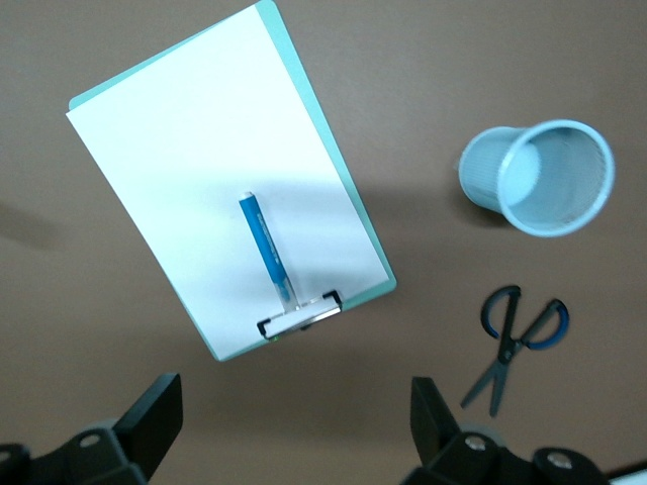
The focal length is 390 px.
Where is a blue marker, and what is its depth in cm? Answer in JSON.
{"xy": [250, 207], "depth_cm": 38.8}
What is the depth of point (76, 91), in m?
0.371
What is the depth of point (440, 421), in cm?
11.6
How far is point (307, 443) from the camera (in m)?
0.473
